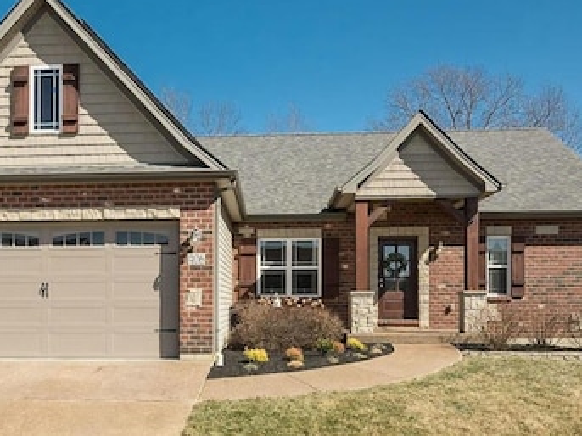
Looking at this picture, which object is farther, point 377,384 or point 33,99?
point 33,99

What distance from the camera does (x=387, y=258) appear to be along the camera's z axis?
696 inches

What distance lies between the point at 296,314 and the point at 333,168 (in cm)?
742

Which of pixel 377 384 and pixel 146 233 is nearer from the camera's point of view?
pixel 377 384

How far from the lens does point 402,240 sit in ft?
57.7

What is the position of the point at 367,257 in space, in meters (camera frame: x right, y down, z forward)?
(1.85, 0.97, 15.95)

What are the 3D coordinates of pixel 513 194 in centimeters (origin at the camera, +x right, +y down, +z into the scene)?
(601, -65, 1816)

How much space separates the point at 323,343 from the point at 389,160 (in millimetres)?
5318

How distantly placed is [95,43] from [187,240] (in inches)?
165

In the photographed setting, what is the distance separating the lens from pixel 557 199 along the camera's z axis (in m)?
17.9

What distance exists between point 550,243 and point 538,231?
0.44 m

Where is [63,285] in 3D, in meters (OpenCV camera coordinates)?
(-4.28, 1.28, 11.40)

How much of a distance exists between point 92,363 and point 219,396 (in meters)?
3.38

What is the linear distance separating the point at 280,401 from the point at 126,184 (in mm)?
5216

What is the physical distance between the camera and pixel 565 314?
17.6 m

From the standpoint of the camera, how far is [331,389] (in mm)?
9343

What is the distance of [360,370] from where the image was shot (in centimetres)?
1084

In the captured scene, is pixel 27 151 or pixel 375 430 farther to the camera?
pixel 27 151

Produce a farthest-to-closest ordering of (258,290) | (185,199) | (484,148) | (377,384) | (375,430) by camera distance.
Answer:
(484,148) → (258,290) → (185,199) → (377,384) → (375,430)

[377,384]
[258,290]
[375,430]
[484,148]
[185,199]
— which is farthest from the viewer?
[484,148]

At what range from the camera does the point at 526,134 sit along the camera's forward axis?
22085mm

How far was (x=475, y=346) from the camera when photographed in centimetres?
1480

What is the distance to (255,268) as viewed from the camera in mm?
17048
